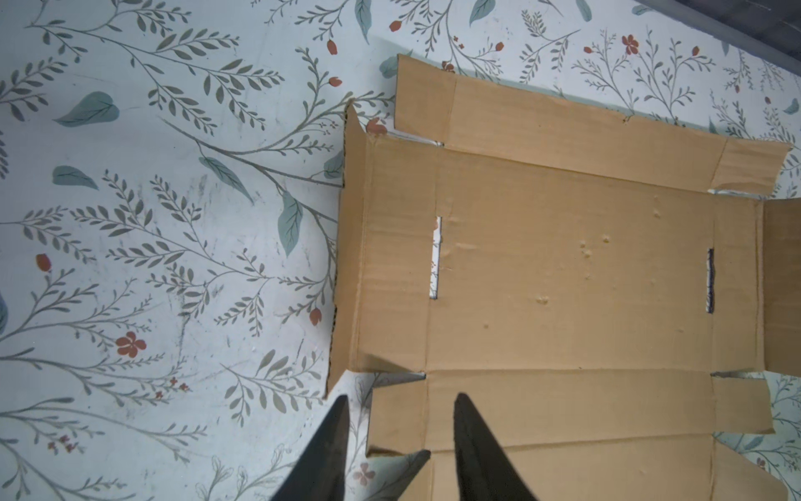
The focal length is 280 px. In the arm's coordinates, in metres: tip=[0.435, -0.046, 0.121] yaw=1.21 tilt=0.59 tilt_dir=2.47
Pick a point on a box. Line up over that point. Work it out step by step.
Box: at (607, 293)
Going straight down, the gripper lands at: (367, 342)
Offset right in the picture ≈ 0.207 m
Offset up in the picture ≈ 0.029 m
Picture right, in the arm's axes = (cos(yaw), sin(yaw)) = (cos(1.21), sin(1.21)) = (0.353, 0.936)
Picture up, in the arm's axes = (-sin(yaw), cos(yaw)) = (-0.936, 0.353)
Move = offset right × picture right + offset up × picture up = 0.207 × (0.353, 0.936) + 0.029 × (-0.936, 0.353) = (0.046, 0.204) m
Target = tip + move = (0.435, -0.046) + (0.046, 0.204) = (0.481, 0.158) m
Length of the move = √(0.046² + 0.204²) = 0.209 m
Lined up already (within 0.02 m)? 0.209 ≥ 0.02, so no
